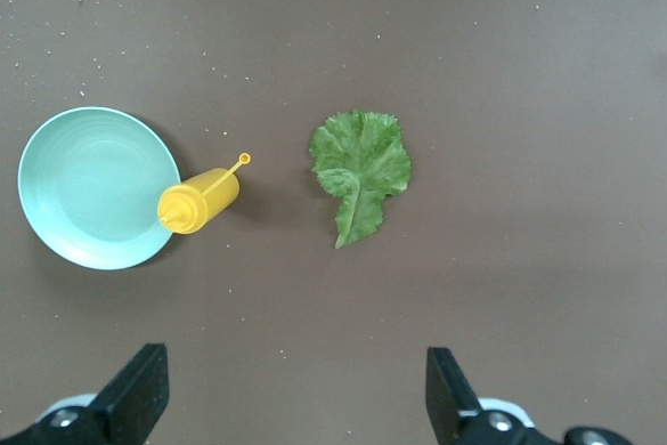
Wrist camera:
The arm sets a ruler down so it separates the yellow plastic squeeze bottle near (188,204) from the lettuce leaf. Which side of the ruler is the yellow plastic squeeze bottle near (188,204) on in the image, left or right?
Answer: left
To tow the lettuce leaf over to the yellow plastic squeeze bottle near (188,204), which way should the robot drag it, left or right?
Answer: left
